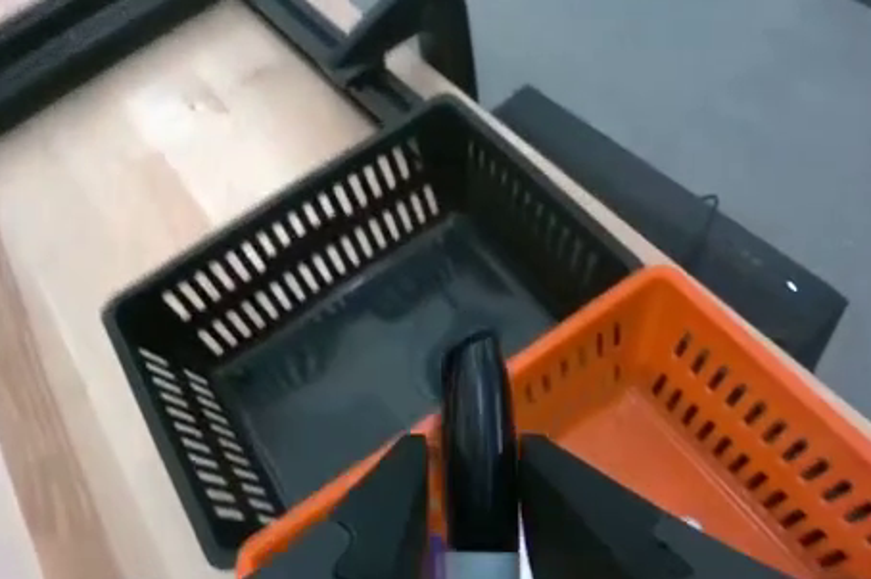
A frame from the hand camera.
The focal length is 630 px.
**How far in front of the tool tip does the orange bin located at [718, 441] sit along the tool axis, ignoring sideways offset? A rough figure will do.**
0.08 m

**Give the horizontal offset in the image from the fingertips to the black bin located at [294, 328]. A rough figure will do.**
left by 0.06 m

**How far do the fingertips need to slide left or right to match up with the orange bin located at [718, 441]? A rough figure will do.**
right by 0.09 m

**So how far away from us is the black-capped marker located at [472, 451] in this picture? A rough figure will do.**
0.10 m

